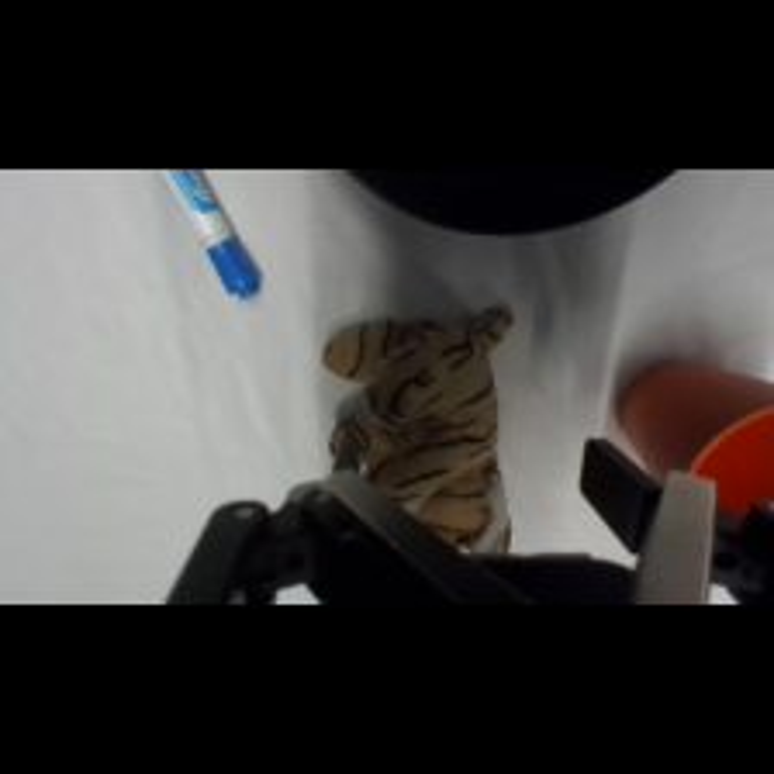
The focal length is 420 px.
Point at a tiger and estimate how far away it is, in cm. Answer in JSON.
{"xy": [423, 430], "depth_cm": 20.6}
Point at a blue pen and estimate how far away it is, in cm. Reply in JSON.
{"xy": [188, 188], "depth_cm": 19.8}
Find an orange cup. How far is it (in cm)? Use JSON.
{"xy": [692, 416], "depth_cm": 17.7}
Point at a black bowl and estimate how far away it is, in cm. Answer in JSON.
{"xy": [502, 202], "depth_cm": 17.3}
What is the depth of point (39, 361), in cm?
25.0
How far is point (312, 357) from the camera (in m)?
0.241
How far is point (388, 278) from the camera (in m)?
0.223
